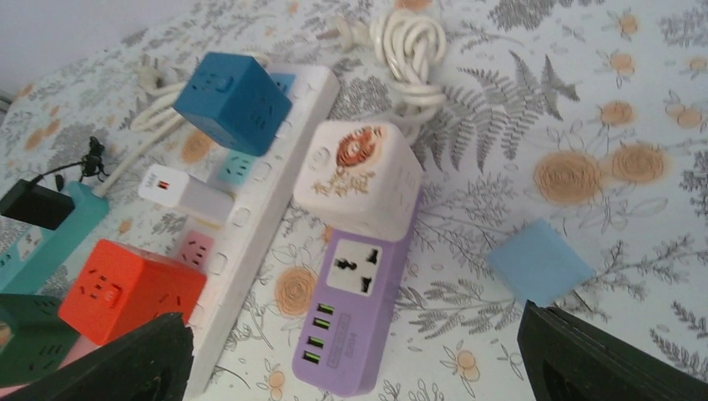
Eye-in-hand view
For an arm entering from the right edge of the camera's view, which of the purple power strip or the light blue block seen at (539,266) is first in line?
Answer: the light blue block
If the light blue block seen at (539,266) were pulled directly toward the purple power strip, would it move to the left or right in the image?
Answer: left
